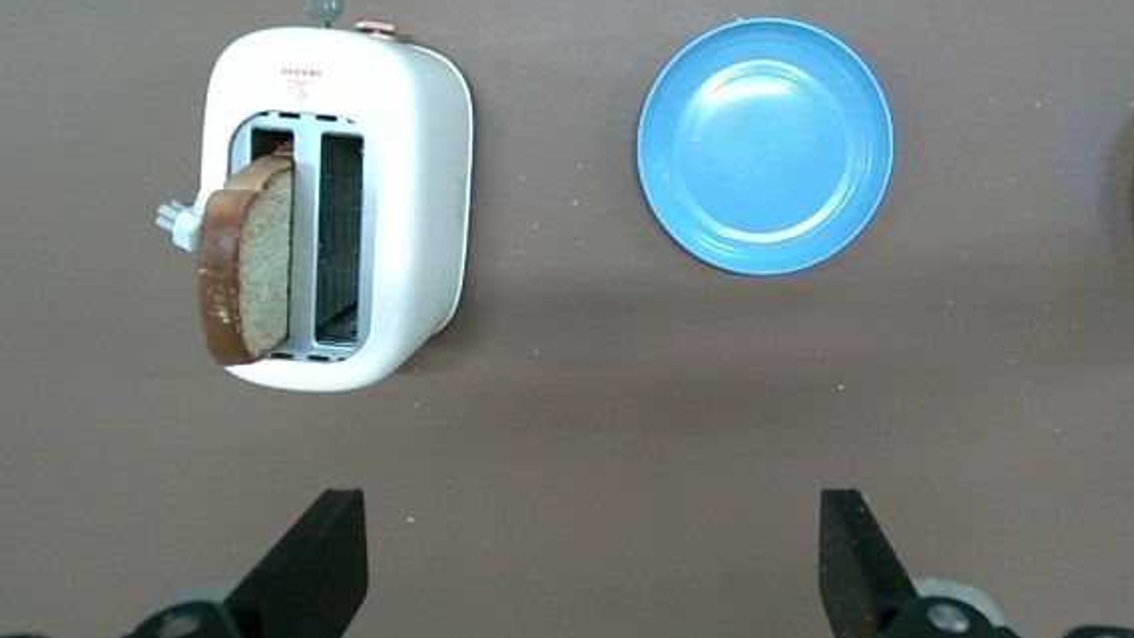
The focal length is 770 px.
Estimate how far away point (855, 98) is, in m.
0.601
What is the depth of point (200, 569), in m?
0.652
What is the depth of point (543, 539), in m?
0.656
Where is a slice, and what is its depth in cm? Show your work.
Pixel: (246, 234)
Endpoints: (240, 364), (247, 167)
Size in the image = sqrt((247 - 240)^2 + (364 - 167)^2) = 197 px
True size ≈ 10.7 cm
Distance = focal length * true size / size in the image = 770 * 10.7 / 197 = 41.8 cm
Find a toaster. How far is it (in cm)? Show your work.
Pixel: (373, 114)
Endpoints: (304, 390), (323, 22)
Size in the image = sqrt((323 - 304)^2 + (390 - 22)^2) = 368 px
True size ≈ 22.3 cm
Distance = focal length * true size / size in the image = 770 * 22.3 / 368 = 46.7 cm
